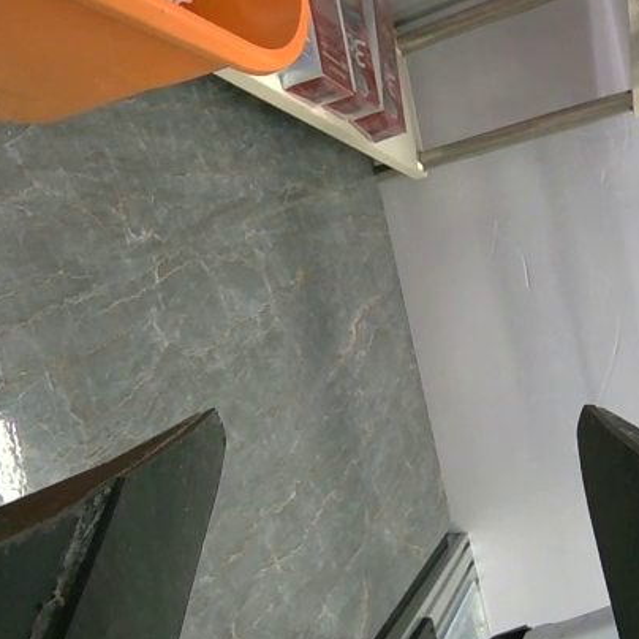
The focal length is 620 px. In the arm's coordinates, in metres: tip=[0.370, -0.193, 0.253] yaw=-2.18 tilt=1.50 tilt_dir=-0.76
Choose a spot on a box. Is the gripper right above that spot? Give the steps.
Box: pixel (321, 79)
Where the gripper would land: left of the picture
Gap right in the picture ≈ 0.140 m
Gap up in the picture ≈ 0.377 m
Picture right, in the arm's axes = (cos(yaw), sin(yaw)) = (cos(-2.18), sin(-2.18)) = (-0.572, -0.820)
Picture up, in the arm's axes = (-sin(yaw), cos(yaw)) = (0.820, -0.572)
Move = gap right × picture right + gap up × picture up = 0.140 × (-0.572, -0.820) + 0.377 × (0.820, -0.572) = (0.229, -0.330) m
New position = tip + move = (0.370, -0.193) + (0.229, -0.330) = (0.599, -0.523) m
Distance to move = √(0.229² + (-0.330)²) = 0.402 m
Lined up (within 0.02 m)? 0.402 ≥ 0.02, so no
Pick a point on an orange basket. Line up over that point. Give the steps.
Orange basket: pixel (26, 41)
Where the gripper would land: left of the picture
Gap right in the picture ≈ -0.058 m (measured parallel to the ground, though from here the point appears right of the landing spot)
Gap up in the picture ≈ 0.152 m
Picture right, in the arm's axes = (cos(yaw), sin(yaw)) = (cos(-2.18), sin(-2.18)) = (-0.572, -0.820)
Picture up, in the arm's axes = (-sin(yaw), cos(yaw)) = (0.820, -0.572)
Move = gap right × picture right + gap up × picture up = -0.058 × (-0.572, -0.820) + 0.152 × (0.820, -0.572) = (0.158, -0.039) m
New position = tip + move = (0.370, -0.193) + (0.158, -0.039) = (0.528, -0.232) m
Distance to move = √(0.158² + (-0.039)²) = 0.163 m
Lined up before moving (within 0.02 m)? 0.163 ≥ 0.02, so no
